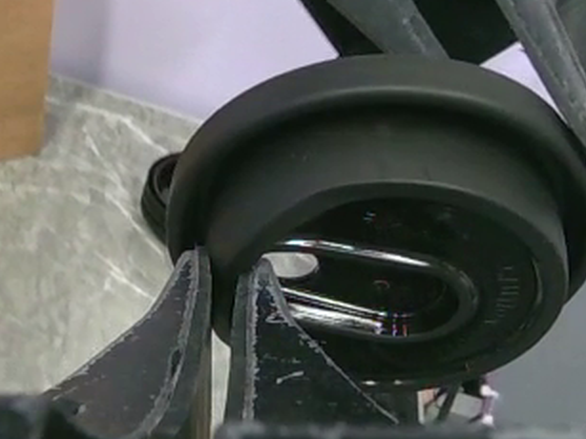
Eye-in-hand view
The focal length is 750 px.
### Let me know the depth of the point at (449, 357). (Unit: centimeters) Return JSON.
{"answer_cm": 16.5}

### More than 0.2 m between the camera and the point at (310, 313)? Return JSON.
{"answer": false}

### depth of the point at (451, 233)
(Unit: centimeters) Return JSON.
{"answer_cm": 13.8}

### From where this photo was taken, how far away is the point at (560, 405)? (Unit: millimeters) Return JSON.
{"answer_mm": 666}

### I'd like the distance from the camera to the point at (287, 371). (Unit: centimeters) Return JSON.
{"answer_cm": 9.0}

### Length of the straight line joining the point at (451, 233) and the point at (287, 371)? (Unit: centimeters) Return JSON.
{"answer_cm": 5.8}

